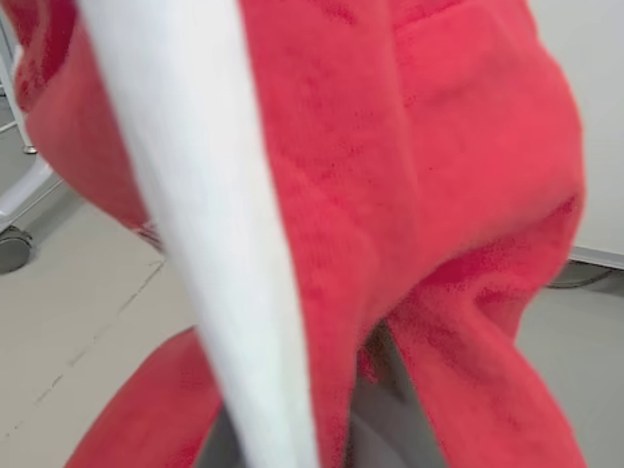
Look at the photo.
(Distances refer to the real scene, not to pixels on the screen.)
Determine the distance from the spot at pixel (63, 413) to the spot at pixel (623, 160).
About 642 millimeters, straight-line.
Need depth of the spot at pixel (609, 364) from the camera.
It's about 708 millimeters away.
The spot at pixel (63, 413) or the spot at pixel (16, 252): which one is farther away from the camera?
I think the spot at pixel (16, 252).
